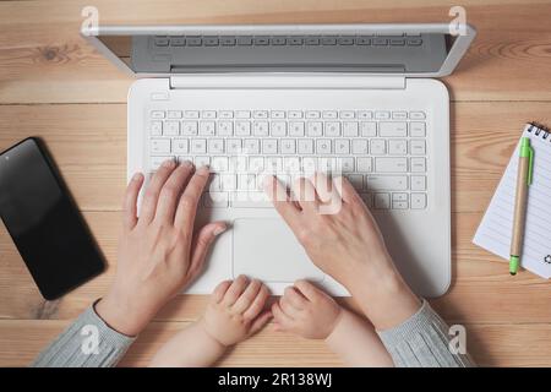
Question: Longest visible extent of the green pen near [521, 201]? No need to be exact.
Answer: 138 millimetres

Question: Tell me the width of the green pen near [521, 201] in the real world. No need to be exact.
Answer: 11 millimetres

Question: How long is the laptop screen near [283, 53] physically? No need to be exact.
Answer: 332 millimetres

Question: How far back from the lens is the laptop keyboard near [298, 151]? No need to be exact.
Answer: 770 millimetres

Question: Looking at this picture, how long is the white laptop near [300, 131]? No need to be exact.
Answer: 384 millimetres

